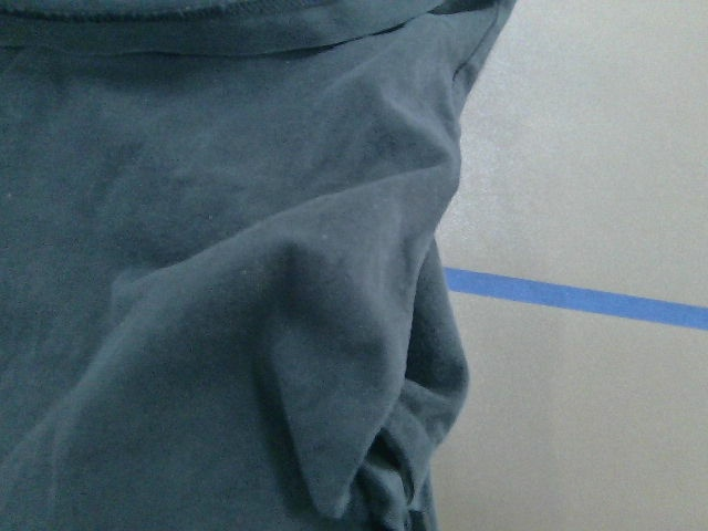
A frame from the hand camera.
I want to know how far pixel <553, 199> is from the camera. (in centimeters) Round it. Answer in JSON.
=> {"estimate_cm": 23}
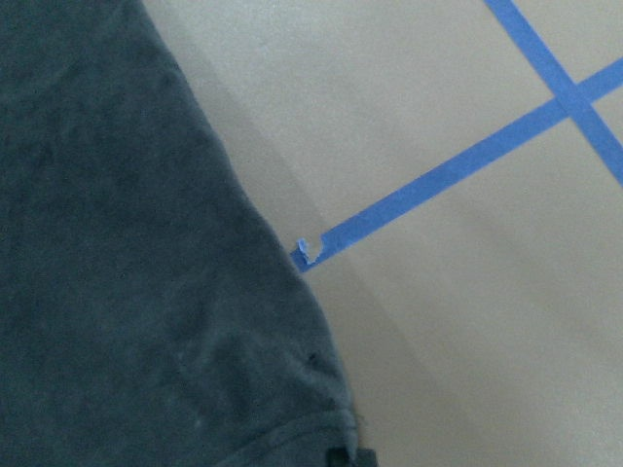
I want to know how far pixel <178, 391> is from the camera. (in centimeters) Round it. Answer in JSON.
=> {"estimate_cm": 17}
